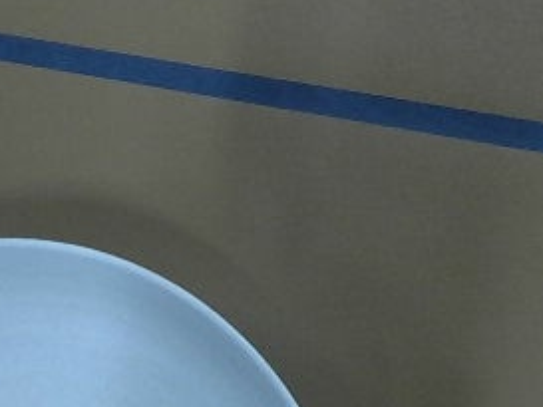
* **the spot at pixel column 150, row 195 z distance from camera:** 32.8 cm
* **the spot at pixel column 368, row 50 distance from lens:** 31.4 cm
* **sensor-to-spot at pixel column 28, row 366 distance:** 32.9 cm
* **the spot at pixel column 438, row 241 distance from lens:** 30.8 cm
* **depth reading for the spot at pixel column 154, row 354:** 31.7 cm
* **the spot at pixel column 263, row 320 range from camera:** 31.9 cm
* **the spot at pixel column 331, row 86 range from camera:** 31.6 cm
